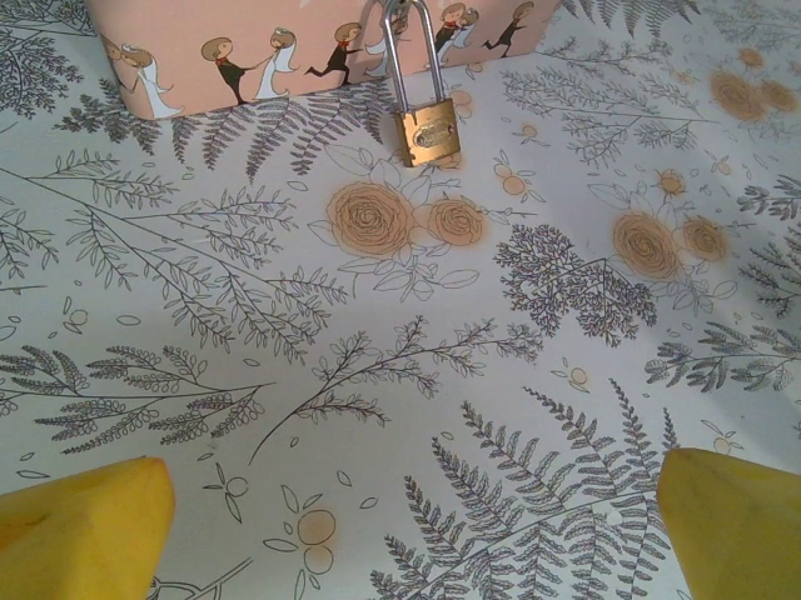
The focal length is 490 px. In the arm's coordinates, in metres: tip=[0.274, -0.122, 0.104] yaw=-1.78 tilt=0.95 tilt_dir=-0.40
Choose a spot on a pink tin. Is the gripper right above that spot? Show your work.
Pink tin: at (250, 50)
Going straight down, the gripper lands at: (349, 512)
Error right in the picture ≈ -0.056 m
Error up in the picture ≈ 0.177 m
Picture right, in the arm's axes = (cos(yaw), sin(yaw)) = (cos(-1.78), sin(-1.78)) = (-0.208, -0.978)
Picture up, in the arm's axes = (-sin(yaw), cos(yaw)) = (0.978, -0.208)
Move = error right · picture right + error up · picture up = -0.056 · (-0.208, -0.978) + 0.177 · (0.978, -0.208) = (0.185, 0.018) m
New position = tip + move = (0.274, -0.122) + (0.185, 0.018) = (0.459, -0.104) m
Distance to move = √(0.185² + 0.018²) = 0.186 m
Lined up (within 0.02 m)? 0.186 ≥ 0.02, so no
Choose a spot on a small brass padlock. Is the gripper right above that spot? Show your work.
Small brass padlock: at (426, 128)
Going straight down, the gripper lands at: (349, 512)
Error right in the picture ≈ 0.026 m
Error up in the picture ≈ 0.164 m
Picture right, in the arm's axes = (cos(yaw), sin(yaw)) = (cos(-1.78), sin(-1.78)) = (-0.208, -0.978)
Picture up, in the arm's axes = (-sin(yaw), cos(yaw)) = (0.978, -0.208)
Move = error right · picture right + error up · picture up = 0.026 · (-0.208, -0.978) + 0.164 · (0.978, -0.208) = (0.155, -0.060) m
New position = tip + move = (0.274, -0.122) + (0.155, -0.060) = (0.429, -0.182) m
Distance to move = √(0.155² + (-0.060)²) = 0.166 m
Lined up (within 0.02 m)? 0.166 ≥ 0.02, so no
